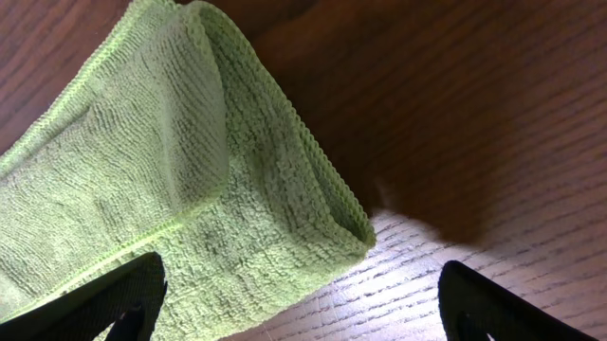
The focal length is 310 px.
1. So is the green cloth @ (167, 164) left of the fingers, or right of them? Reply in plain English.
With respect to the fingers, the green cloth @ (167, 164) is located on the left.
